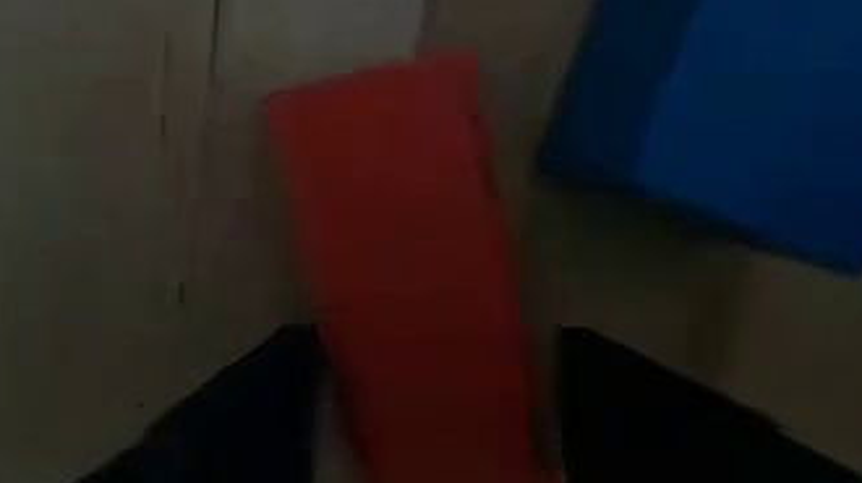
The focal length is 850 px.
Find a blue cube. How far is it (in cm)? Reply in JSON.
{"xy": [756, 79], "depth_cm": 7.7}
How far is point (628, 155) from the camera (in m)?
0.08
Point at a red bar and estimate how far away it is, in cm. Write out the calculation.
Pixel: (416, 327)
Opposite edges: (339, 393), (526, 354)
Size in pixels = √((526 − 339)² + (393 − 354)²) = 191 px
Real size ≈ 2.1 cm
Depth = focal length × real size ÷ size in pixels = 850 × 2.1 ÷ 191 = 9.3 cm
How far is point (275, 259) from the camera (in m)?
0.10
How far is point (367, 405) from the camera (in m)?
0.09
